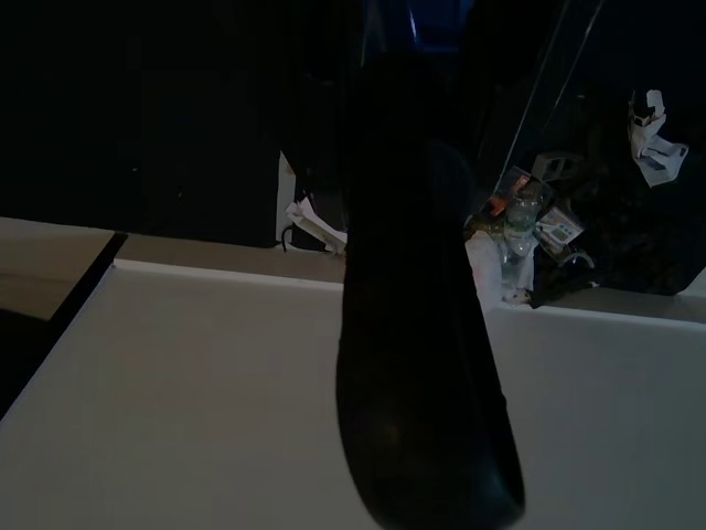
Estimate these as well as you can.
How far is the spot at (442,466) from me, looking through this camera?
6.1 centimetres
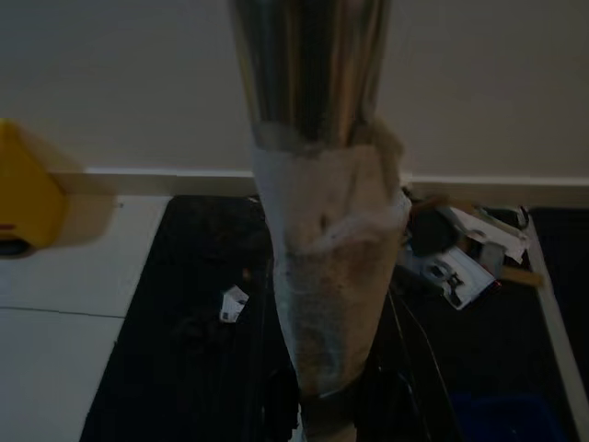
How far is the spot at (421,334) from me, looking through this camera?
7.0 centimetres
